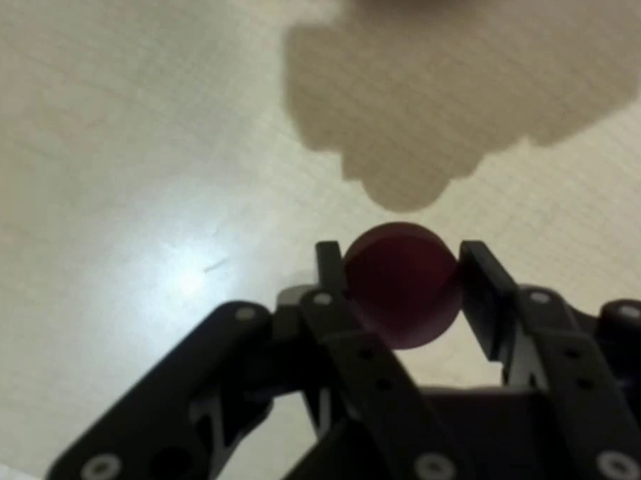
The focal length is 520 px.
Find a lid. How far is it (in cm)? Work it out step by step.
Pixel: (400, 282)
Endpoints: (365, 232), (443, 332)
Apparent size = sqrt((443 - 365)^2 + (332 - 232)^2) = 127 px
True size: about 4.1 cm
Distance = focal length * true size / apparent size = 520 * 4.1 / 127 = 16.8 cm
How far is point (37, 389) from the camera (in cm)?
25.0
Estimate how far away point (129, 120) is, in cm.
21.5
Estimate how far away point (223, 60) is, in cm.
20.9
